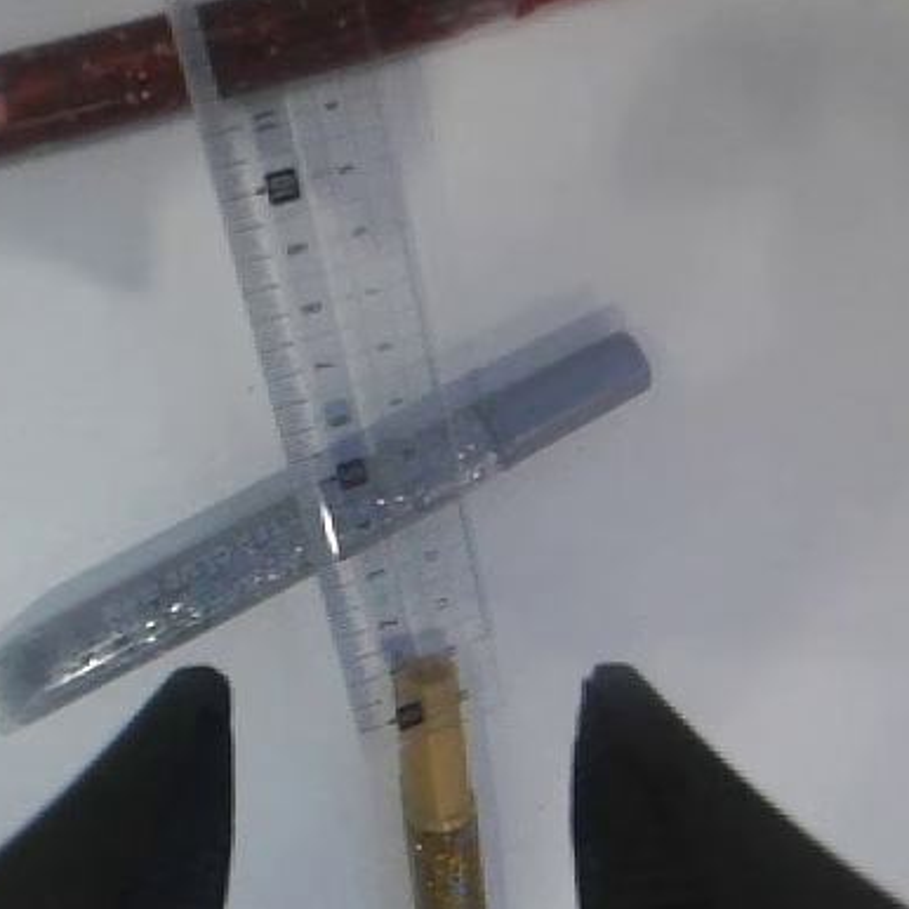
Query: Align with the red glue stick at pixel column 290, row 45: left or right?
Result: left
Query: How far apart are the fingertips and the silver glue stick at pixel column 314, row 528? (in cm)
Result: around 9 cm
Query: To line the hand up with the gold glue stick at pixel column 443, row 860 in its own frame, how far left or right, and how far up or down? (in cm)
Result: 1 cm right and 9 cm down
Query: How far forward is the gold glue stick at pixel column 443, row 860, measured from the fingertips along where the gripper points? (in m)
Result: around 0.09 m
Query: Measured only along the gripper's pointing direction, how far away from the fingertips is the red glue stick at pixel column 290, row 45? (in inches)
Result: around 4 in
